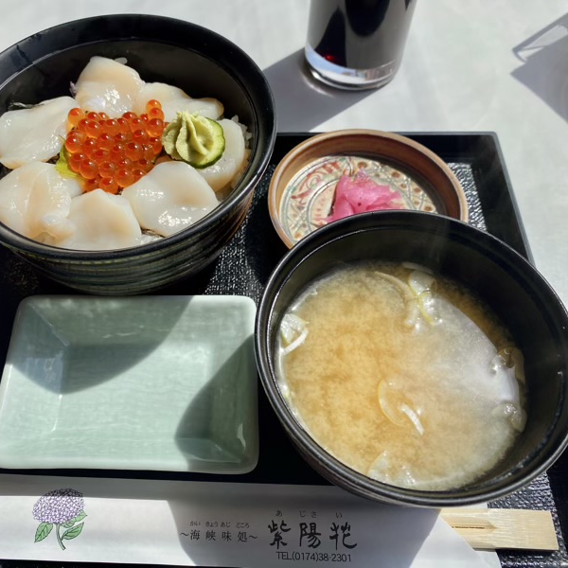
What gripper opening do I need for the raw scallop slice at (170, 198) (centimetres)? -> 3.7 cm
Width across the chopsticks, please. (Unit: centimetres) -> 1.5 cm
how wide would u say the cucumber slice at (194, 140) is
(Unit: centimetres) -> 2.8 cm
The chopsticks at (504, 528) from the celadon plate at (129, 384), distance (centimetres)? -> 16.0 cm
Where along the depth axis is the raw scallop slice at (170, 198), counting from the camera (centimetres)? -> 29.7 cm
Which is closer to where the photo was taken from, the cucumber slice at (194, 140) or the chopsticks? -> the chopsticks
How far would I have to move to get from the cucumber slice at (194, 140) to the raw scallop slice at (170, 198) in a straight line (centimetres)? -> 3.0 cm
